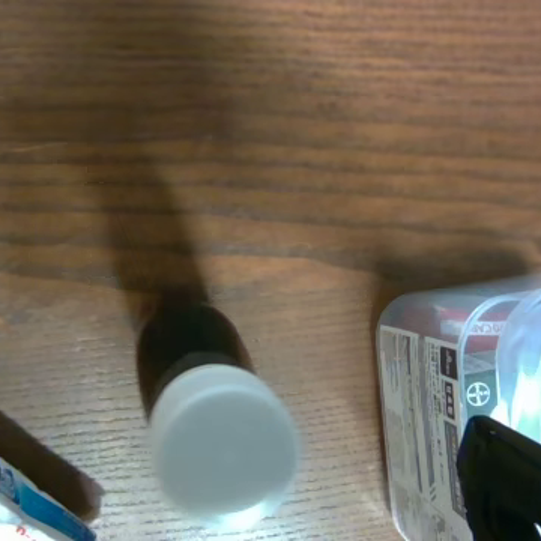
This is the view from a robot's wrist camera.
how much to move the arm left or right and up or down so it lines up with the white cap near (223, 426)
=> 0.2 cm right, then 0.5 cm up.
